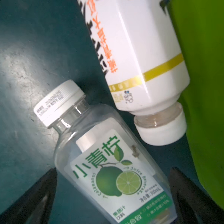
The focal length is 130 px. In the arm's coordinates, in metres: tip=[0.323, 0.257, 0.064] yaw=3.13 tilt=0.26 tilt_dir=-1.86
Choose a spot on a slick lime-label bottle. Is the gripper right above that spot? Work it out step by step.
Slick lime-label bottle: pixel (105, 155)
Where the gripper would land: (108, 162)
Gap right in the picture: about -0.002 m
Gap up in the picture: about 0.007 m
Picture right, in the arm's axes = (cos(yaw), sin(yaw)) = (cos(3.13), sin(3.13)) = (-1.000, 0.012)
Picture up, in the arm's axes = (-sin(yaw), cos(yaw)) = (-0.012, -1.000)
Move = gap right * picture right + gap up * picture up = -0.002 * (-1.000, 0.012) + 0.007 * (-0.012, -1.000) = (0.002, -0.007) m
Goal = tip + move = (0.323, 0.257) + (0.002, -0.007) = (0.325, 0.250) m
Distance to move = sqrt(0.002^2 + (-0.007)^2) = 0.007 m
Lined up (within 0.02 m)? 0.007 < 0.02, so yes
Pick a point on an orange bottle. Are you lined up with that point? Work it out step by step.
Orange bottle: pixel (140, 58)
Where the gripper would land: (108, 162)
Gap right in the picture: about 0.018 m
Gap up in the picture: about 0.078 m
Picture right, in the arm's axes = (cos(yaw), sin(yaw)) = (cos(3.13), sin(3.13)) = (-1.000, 0.012)
Picture up, in the arm's axes = (-sin(yaw), cos(yaw)) = (-0.012, -1.000)
Move = gap right * picture right + gap up * picture up = 0.018 * (-1.000, 0.012) + 0.078 * (-0.012, -1.000) = (-0.019, -0.078) m
Goal = tip + move = (0.323, 0.257) + (-0.019, -0.078) = (0.304, 0.179) m
Distance to move = sqrt((-0.019)^2 + (-0.078)^2) = 0.080 m
Lined up (within 0.02 m)? 0.080 >= 0.02, so no
